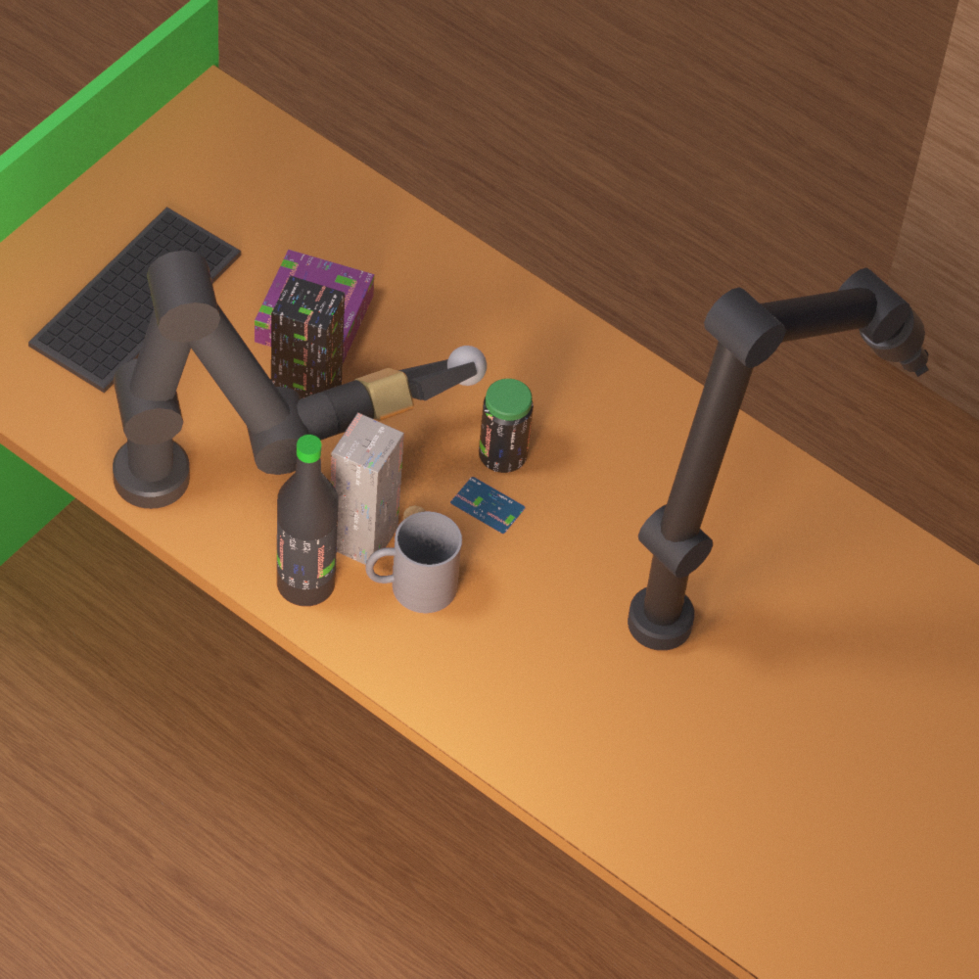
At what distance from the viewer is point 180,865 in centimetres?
474.9

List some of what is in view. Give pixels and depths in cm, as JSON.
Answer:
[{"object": "card", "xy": [488, 504], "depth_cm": 426.7}, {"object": "bottle", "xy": [306, 530], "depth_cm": 401.7}]

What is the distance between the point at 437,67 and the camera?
569.3 centimetres

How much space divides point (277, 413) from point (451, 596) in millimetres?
332

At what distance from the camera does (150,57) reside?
452.6cm

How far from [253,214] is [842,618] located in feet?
3.338

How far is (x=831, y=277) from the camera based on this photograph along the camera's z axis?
5.469m

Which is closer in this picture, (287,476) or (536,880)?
(287,476)

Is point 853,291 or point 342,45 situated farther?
point 342,45

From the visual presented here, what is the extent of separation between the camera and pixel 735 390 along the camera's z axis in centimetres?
377.1

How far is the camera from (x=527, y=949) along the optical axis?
185.19 inches

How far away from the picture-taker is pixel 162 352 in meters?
4.003

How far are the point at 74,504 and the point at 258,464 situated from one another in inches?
42.37

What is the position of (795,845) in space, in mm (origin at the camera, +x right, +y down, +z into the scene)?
(378, 439, 3998)

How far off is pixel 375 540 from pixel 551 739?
346mm

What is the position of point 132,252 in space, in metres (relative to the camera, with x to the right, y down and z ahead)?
(-0.491, -0.327, 4.457)

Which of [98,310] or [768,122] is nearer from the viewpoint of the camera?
[98,310]

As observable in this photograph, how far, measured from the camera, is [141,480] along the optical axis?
13.825 feet
